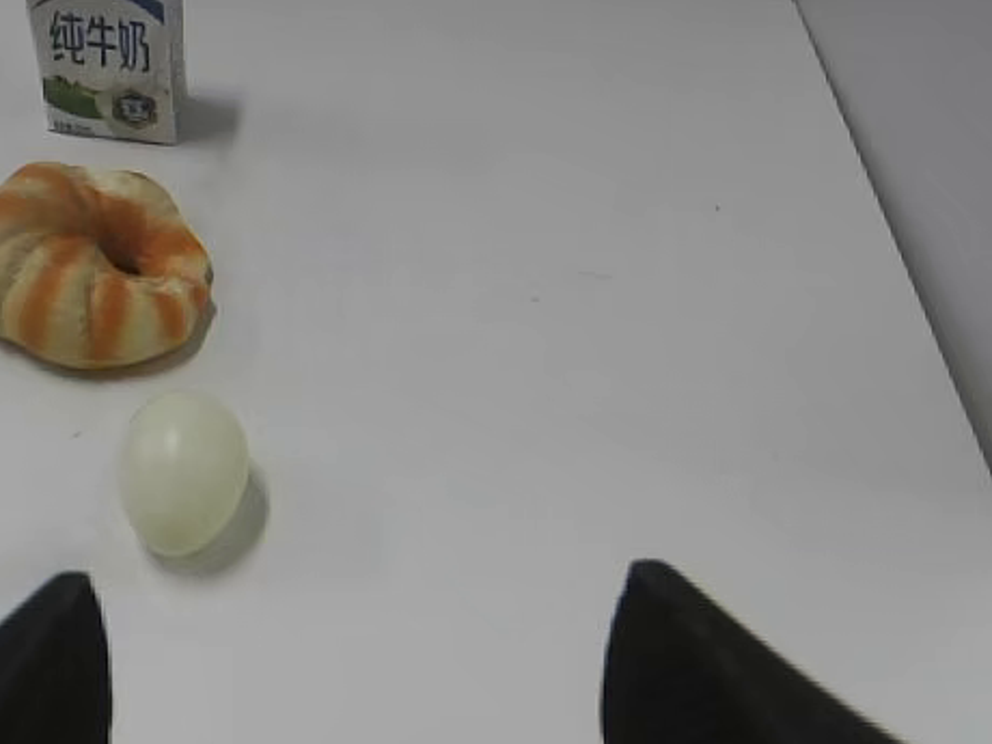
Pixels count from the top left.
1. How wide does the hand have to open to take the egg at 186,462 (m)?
0.043 m
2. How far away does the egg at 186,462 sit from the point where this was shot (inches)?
13.8 in
